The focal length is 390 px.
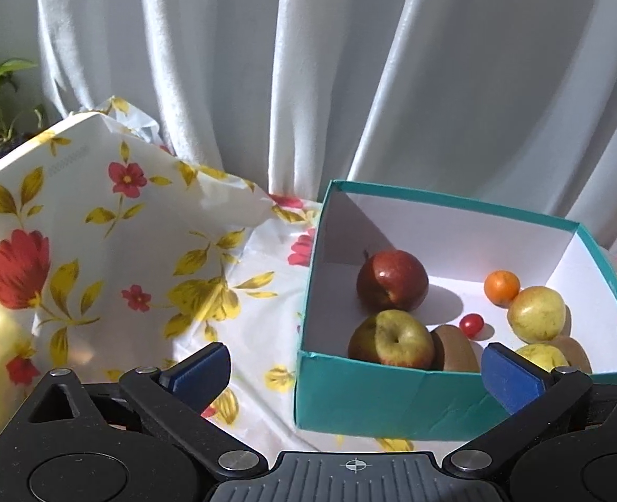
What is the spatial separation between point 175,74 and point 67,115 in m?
0.229

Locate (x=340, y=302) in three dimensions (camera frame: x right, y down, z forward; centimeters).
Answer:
(3.3, 5.3, 40.2)

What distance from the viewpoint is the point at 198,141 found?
0.477 m

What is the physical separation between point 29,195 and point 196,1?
0.902 feet

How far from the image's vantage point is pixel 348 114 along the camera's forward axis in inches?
17.62

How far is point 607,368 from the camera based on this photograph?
27.8cm

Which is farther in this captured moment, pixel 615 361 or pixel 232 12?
pixel 232 12

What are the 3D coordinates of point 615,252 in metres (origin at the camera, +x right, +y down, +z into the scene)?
(0.503, 0.002, 0.509)

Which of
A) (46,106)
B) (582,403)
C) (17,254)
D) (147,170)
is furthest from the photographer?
(46,106)

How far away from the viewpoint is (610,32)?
312 mm

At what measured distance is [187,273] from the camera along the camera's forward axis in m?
0.404

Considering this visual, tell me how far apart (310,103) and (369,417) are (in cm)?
32.7

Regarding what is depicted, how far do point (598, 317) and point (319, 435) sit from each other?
0.290m

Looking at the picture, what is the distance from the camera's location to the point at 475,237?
0.394 meters

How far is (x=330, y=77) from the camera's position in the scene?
0.409 m

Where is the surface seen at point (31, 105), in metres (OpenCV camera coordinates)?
(-0.462, -0.232, 0.497)

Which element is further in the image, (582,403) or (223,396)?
(223,396)

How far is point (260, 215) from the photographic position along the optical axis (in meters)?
0.466

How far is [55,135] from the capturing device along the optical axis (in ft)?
0.977

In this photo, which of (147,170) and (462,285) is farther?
(462,285)

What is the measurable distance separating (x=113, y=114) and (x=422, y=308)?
0.458 m

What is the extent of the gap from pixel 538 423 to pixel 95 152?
15.85 inches

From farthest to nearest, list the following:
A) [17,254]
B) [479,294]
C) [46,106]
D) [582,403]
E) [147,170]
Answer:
[46,106], [479,294], [147,170], [17,254], [582,403]
